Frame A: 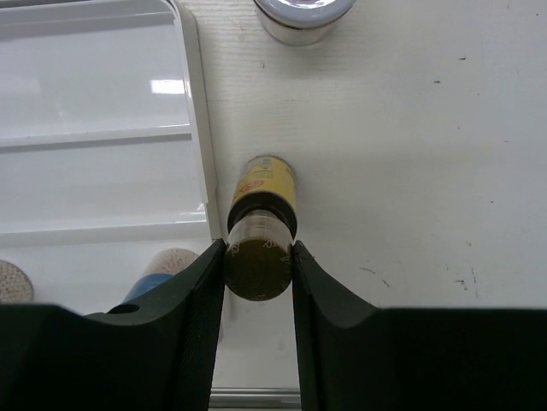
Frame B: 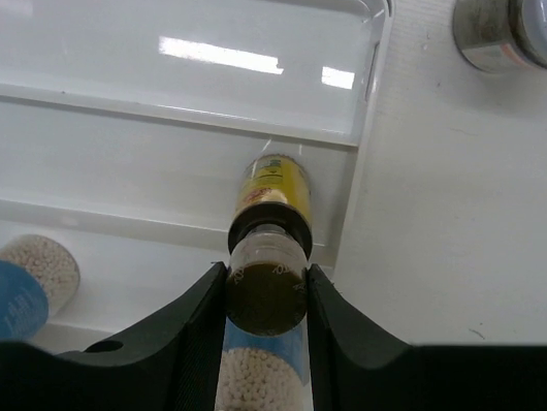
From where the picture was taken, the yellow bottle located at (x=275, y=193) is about 18 centimeters away.
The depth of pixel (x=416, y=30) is 24 centimeters.
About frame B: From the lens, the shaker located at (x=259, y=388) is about 18 centimeters away.
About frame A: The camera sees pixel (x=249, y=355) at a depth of 34 centimeters.
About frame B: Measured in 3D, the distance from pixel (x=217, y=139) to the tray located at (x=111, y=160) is 7 centimeters.
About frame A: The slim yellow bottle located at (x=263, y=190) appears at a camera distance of 18 centimeters.
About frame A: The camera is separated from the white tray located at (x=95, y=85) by 24 centimeters.
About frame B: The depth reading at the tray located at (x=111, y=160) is 28 centimeters.
